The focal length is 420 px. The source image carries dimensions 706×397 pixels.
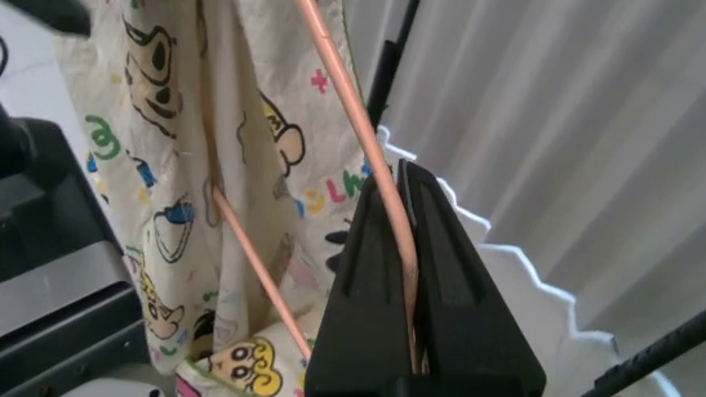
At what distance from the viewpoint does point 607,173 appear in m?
1.179

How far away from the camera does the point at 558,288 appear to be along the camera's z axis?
1438 mm

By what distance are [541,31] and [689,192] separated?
58.0cm

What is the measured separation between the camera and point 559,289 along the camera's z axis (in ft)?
4.709

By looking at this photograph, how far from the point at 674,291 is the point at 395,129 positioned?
1124 millimetres

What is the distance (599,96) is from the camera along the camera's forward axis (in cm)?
112.4

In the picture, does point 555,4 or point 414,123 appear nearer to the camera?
point 555,4

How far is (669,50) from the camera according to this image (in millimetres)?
964

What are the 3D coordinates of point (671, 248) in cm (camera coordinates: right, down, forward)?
(85.1, 13.3, 110.1)

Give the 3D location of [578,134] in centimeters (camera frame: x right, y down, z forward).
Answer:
(65.8, -18.7, 120.5)

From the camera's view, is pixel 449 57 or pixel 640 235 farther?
pixel 449 57

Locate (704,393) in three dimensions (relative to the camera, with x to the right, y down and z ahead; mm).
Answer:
(977, 545, 1158)

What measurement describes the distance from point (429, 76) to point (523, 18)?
41.7cm

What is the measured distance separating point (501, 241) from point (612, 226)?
40.3cm

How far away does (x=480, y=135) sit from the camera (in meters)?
1.481

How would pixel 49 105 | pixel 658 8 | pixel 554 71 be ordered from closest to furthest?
pixel 658 8 < pixel 554 71 < pixel 49 105

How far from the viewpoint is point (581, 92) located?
115.8 cm

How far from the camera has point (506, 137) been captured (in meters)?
1.400

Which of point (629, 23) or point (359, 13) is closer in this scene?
point (629, 23)

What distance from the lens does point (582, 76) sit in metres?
1.140

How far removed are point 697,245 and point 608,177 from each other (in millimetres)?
269

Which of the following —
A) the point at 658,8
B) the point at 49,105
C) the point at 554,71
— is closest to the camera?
the point at 658,8

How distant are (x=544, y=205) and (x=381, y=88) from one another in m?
0.780
